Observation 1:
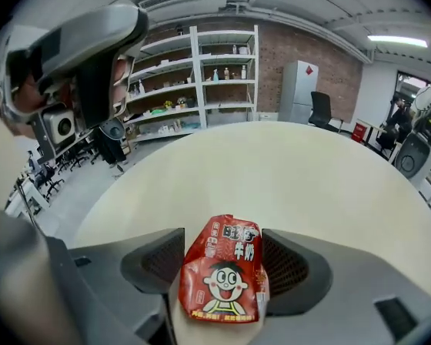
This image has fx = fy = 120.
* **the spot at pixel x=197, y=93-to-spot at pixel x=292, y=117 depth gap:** 30 centimetres
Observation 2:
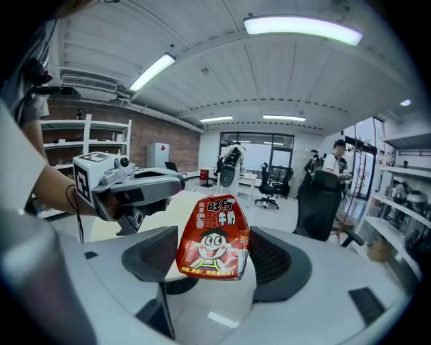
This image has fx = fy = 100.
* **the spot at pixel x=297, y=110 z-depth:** 230 centimetres
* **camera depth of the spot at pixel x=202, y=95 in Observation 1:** 181 centimetres
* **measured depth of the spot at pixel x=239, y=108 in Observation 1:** 250 centimetres
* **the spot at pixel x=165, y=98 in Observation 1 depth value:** 223 centimetres
